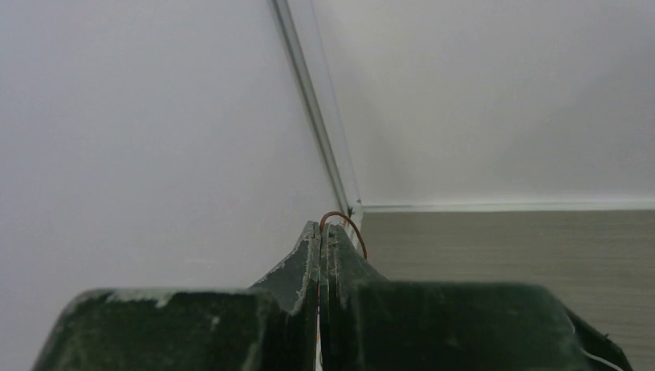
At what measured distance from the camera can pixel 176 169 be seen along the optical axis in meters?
0.407

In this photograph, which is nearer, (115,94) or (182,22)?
(115,94)

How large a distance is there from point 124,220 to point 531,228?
813 millimetres

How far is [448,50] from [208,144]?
0.476 meters

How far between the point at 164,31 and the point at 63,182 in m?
0.203

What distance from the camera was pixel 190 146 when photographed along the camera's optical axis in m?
0.431

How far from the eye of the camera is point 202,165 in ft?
1.483

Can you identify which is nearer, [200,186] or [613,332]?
[200,186]

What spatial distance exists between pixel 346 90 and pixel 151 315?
763mm

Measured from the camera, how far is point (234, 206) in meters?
0.518

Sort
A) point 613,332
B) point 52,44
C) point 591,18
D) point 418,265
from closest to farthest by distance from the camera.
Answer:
1. point 52,44
2. point 591,18
3. point 613,332
4. point 418,265

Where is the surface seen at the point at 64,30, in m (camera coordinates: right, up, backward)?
(-0.219, 0.129, -0.288)

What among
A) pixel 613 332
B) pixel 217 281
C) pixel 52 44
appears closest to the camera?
pixel 52 44

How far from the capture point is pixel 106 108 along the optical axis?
1.061ft

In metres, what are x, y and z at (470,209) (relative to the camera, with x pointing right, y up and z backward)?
(0.364, -0.062, -0.874)

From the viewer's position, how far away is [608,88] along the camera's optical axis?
2.067 feet

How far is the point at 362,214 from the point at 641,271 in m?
0.604

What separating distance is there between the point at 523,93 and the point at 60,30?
721mm

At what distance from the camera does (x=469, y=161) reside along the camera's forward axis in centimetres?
81.1

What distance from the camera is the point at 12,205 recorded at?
253 mm

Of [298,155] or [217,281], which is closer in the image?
[217,281]

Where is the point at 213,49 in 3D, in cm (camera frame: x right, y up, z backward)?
(-15.5, 18.5, -47.1)

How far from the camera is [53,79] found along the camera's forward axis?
0.918ft
